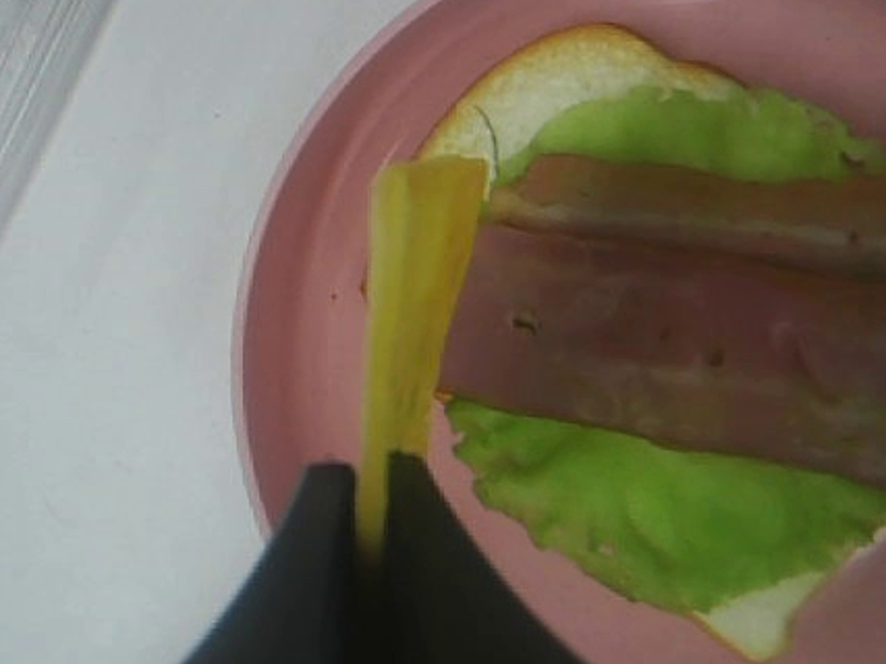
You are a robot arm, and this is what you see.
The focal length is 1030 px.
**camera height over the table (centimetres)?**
It's 27.4 cm up.

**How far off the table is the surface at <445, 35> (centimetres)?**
It's 1.8 cm up.

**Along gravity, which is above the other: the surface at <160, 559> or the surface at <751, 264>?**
It's the surface at <751, 264>.

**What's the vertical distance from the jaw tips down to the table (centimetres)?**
The drop is 15.6 cm.

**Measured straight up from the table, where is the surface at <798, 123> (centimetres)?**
It's 3.0 cm up.

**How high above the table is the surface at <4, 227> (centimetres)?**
Its height is 0.0 cm.

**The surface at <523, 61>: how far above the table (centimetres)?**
Its height is 2.3 cm.

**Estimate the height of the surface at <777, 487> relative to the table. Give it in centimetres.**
It's 2.9 cm up.

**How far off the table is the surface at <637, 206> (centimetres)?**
It's 3.3 cm up.

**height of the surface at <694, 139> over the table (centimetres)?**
Its height is 3.0 cm.

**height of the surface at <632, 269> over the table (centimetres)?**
It's 3.4 cm up.

